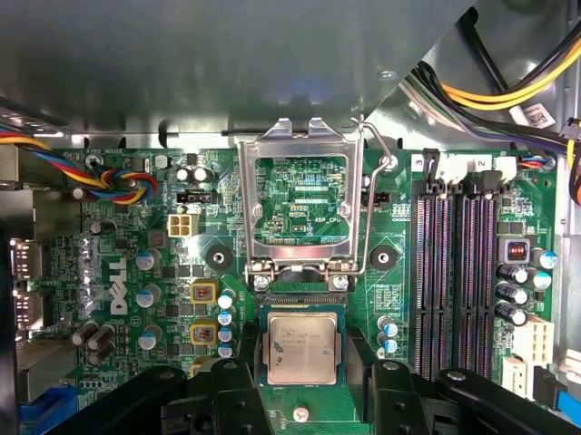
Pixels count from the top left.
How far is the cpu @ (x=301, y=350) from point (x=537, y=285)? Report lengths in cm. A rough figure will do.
11

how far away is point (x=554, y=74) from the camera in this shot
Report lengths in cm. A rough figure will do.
11

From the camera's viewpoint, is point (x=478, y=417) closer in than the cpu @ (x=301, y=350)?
Yes

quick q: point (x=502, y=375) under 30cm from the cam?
Yes

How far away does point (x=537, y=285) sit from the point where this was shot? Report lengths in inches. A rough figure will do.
6

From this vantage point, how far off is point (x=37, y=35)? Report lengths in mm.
72

